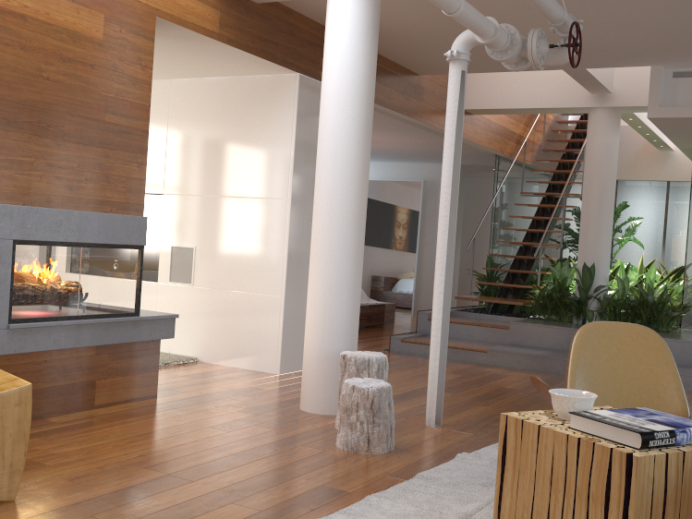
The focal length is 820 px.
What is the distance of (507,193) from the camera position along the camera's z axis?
35.3 ft

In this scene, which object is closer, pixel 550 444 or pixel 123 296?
pixel 550 444

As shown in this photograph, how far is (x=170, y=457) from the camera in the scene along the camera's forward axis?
147 inches

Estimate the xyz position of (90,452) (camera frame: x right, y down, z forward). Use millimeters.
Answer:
(-1153, 873, 3742)

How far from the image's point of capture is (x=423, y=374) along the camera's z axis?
6658mm

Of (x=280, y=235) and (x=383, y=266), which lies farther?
(x=383, y=266)

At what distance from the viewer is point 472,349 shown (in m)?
7.54

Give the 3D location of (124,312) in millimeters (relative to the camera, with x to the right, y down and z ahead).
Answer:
(-1278, 307, 4784)

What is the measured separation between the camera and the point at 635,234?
12177mm

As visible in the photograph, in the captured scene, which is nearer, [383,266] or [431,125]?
[431,125]

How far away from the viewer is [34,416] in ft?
14.1

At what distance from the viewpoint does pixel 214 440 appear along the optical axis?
4.09 metres

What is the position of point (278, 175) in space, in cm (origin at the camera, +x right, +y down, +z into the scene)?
(-51, -64, 624)

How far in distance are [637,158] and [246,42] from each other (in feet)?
27.0

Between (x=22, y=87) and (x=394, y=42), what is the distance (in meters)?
3.47

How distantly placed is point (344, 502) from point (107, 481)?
3.14ft

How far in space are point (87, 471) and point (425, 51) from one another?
4.74 meters

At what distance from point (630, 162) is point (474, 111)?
4.27 m

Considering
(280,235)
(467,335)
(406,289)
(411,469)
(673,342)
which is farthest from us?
(406,289)

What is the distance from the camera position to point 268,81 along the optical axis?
6308 mm

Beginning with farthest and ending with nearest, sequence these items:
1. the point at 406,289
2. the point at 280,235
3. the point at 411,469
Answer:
1. the point at 406,289
2. the point at 280,235
3. the point at 411,469

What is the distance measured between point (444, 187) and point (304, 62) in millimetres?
2067

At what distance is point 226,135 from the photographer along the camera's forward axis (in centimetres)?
650
